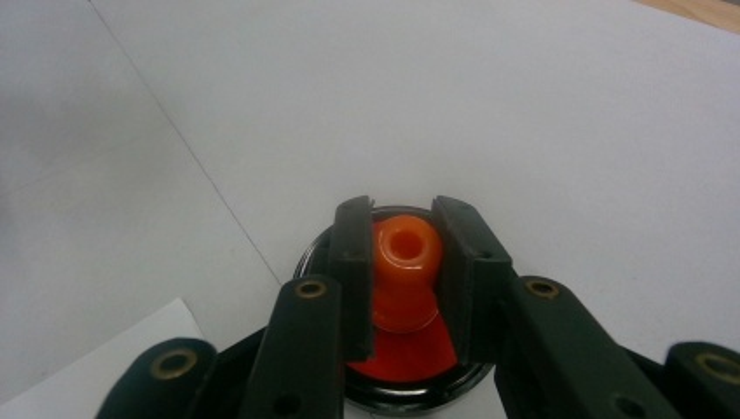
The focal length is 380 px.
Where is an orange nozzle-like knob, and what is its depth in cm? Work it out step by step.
Location: (407, 240)
Edge pixels: (407, 215), (407, 332)
Size in pixels = 332 − 215 = 117 px
Physical size ≈ 3.0 cm
Depth = focal length × physical size / size in pixels = 380 × 3.0 / 117 = 9.7 cm
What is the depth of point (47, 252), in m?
0.148
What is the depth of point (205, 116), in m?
0.198
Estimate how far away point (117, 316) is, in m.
0.129
